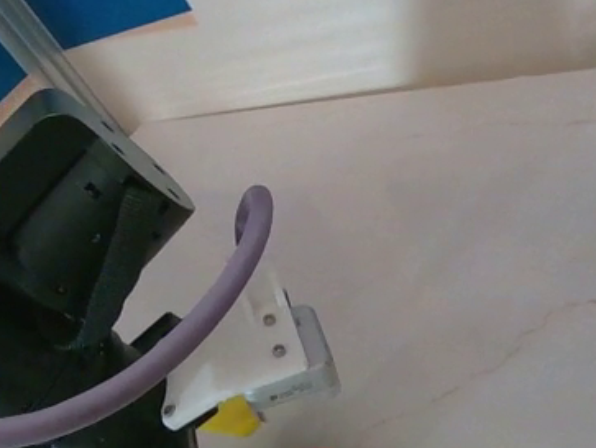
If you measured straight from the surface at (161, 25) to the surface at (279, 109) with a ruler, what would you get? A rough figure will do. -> Around 16 cm, point to point.
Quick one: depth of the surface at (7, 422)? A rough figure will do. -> It's roughly 16 cm from the lens.
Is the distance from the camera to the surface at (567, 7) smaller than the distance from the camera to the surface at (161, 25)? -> yes
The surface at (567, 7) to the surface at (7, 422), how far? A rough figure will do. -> Just about 49 cm.
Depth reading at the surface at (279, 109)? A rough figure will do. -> Somewhere near 72 cm.
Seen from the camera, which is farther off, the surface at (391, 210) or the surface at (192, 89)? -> That's the surface at (192, 89).
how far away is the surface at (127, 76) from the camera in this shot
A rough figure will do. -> 83 cm or so.
